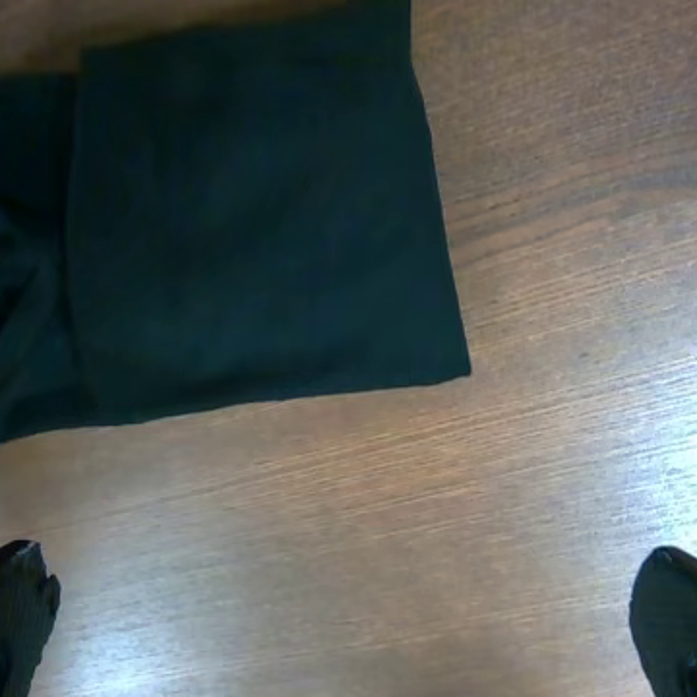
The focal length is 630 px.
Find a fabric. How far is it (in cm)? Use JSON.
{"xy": [124, 242], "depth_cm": 26.5}
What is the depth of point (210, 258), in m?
0.263
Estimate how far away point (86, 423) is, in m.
0.303
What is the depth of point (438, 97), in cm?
26.7
